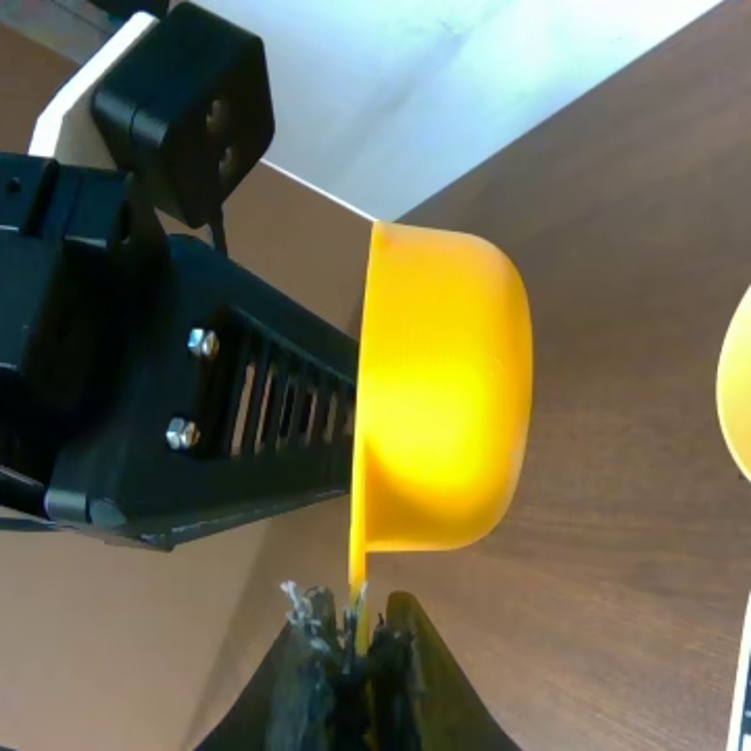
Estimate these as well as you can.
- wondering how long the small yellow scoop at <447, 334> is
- It comes to about 2.2 in.
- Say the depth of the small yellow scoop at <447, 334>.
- Roughly 4.4 in.
